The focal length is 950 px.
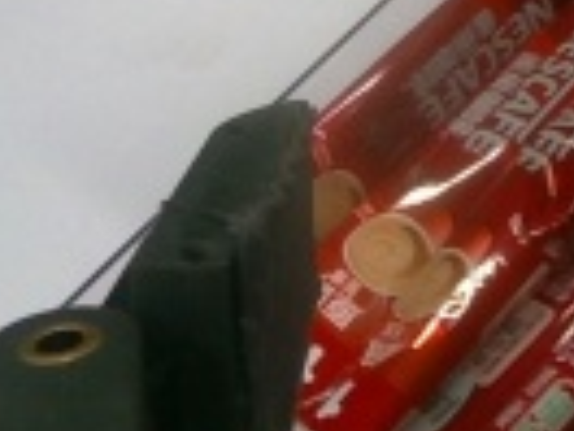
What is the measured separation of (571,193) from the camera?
14.7 cm

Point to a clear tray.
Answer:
(497, 137)

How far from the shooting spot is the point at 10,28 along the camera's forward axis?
0.322 m

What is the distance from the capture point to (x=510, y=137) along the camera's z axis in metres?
0.164

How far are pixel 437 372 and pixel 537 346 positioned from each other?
0.057ft

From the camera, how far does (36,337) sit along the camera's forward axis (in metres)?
0.072

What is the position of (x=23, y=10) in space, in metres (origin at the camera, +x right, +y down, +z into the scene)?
(-0.087, -0.069, 0.327)

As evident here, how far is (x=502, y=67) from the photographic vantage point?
178mm

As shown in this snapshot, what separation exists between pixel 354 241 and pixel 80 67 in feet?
0.544

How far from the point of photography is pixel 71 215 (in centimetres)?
26.0

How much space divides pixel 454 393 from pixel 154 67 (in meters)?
0.183

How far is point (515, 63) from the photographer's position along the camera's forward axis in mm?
175

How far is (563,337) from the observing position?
14.3 cm

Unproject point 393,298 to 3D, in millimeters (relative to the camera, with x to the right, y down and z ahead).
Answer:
(18, 13, 156)

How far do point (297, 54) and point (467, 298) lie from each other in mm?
165
